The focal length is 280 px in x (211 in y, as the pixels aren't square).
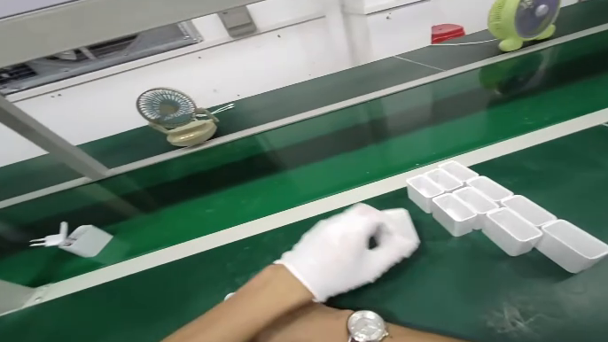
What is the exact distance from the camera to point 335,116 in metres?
2.083

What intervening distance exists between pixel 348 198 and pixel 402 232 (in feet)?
0.536

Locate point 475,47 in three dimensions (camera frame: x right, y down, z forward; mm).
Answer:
(768, -730, 1152)

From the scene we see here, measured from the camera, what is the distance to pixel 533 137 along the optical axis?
0.504 m

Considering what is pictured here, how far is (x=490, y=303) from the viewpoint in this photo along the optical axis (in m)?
0.313

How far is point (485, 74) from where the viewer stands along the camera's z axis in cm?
100.2

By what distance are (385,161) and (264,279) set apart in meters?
0.387

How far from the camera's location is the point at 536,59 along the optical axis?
3.118ft

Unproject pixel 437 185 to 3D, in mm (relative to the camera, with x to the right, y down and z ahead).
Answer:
(214, 31, 432)

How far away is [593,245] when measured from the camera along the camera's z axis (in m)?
0.288

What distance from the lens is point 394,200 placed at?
18.85 inches

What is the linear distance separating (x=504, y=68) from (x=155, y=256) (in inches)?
51.57

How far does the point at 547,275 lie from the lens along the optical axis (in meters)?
0.323

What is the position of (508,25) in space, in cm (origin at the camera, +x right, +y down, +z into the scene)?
(64.4, -60.8, 79.8)

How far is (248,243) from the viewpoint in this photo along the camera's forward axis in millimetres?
488
